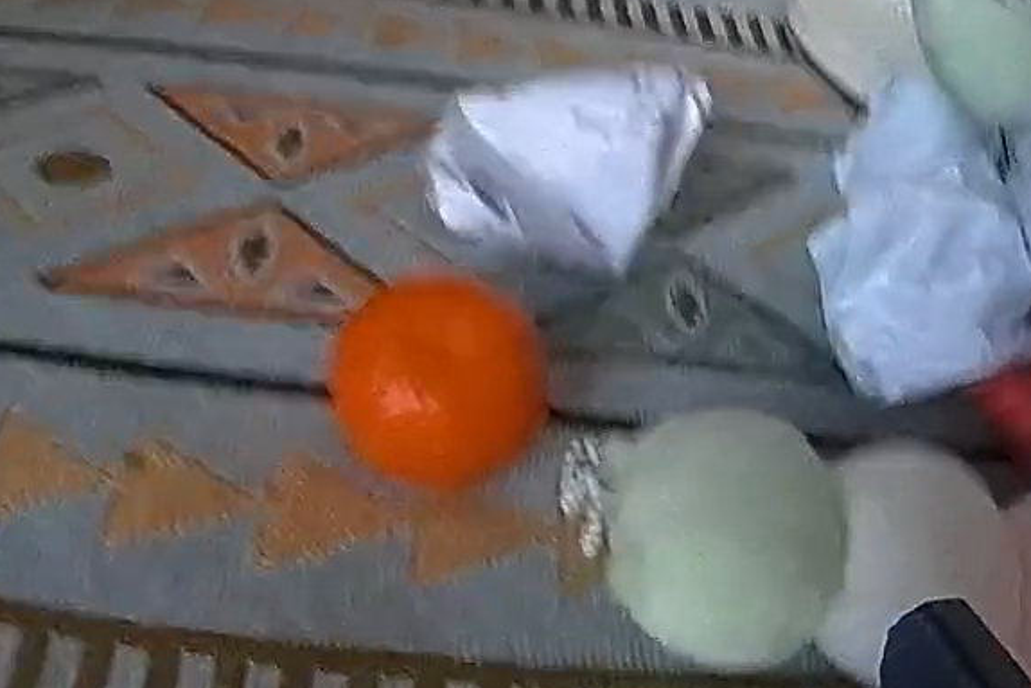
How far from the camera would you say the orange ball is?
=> About 0.186 meters from the camera.
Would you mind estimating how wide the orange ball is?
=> Close to 0.039 meters.
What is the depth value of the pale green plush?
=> I'd say 0.166 meters.
